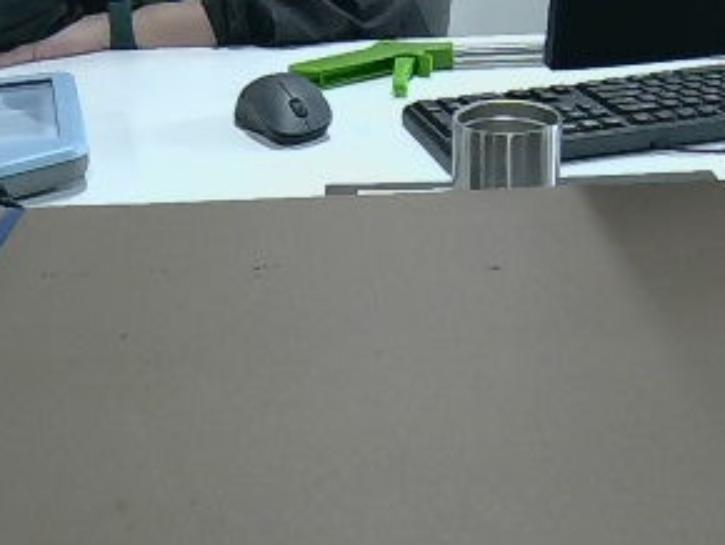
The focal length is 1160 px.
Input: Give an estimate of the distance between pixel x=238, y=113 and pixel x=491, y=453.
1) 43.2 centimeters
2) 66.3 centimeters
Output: 2) 66.3 centimeters
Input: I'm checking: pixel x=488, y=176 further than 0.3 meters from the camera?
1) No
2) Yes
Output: 2) Yes
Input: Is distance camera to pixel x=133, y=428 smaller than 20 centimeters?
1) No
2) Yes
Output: 1) No
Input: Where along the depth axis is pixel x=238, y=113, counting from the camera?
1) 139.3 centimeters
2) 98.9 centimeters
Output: 2) 98.9 centimeters
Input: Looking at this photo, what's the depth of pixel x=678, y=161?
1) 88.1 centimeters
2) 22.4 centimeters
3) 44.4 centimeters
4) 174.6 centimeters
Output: 1) 88.1 centimeters
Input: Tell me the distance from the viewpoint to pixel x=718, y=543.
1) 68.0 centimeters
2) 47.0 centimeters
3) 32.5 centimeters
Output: 3) 32.5 centimeters
